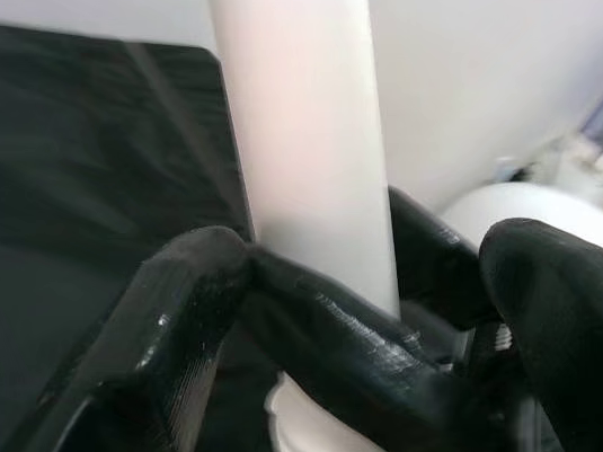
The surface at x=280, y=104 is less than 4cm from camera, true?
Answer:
No.
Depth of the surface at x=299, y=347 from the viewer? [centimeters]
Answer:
9cm from the camera.
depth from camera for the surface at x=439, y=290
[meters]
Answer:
The depth is 0.12m.
